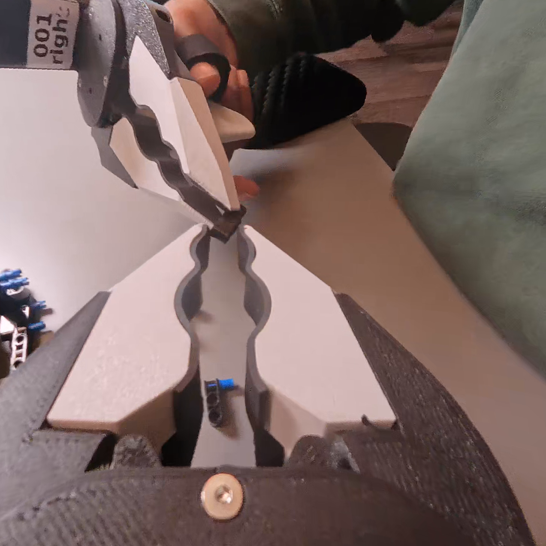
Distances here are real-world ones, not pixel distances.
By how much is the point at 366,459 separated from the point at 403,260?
214 mm

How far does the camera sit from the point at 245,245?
0.120m

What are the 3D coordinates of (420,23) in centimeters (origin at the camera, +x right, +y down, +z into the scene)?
(12.8, -22.6, 32.6)

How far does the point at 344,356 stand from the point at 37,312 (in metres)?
0.208

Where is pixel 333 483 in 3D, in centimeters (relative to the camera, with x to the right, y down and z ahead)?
(0.8, 3.1, 5.5)

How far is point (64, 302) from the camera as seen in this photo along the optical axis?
0.210 metres

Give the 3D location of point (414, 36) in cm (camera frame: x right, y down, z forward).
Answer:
(87.6, -153.0, 232.4)

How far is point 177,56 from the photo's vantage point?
153mm

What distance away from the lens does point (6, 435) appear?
0.184 feet

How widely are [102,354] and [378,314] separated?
18.8 centimetres

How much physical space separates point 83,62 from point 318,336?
223 millimetres

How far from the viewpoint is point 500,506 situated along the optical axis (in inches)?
2.36

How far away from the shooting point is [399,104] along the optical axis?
1.801 m

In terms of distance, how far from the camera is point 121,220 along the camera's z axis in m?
0.257

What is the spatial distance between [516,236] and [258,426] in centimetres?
17.6

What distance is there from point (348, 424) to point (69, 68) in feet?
0.828

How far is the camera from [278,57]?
27.8 centimetres

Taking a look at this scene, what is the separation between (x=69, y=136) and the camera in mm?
316
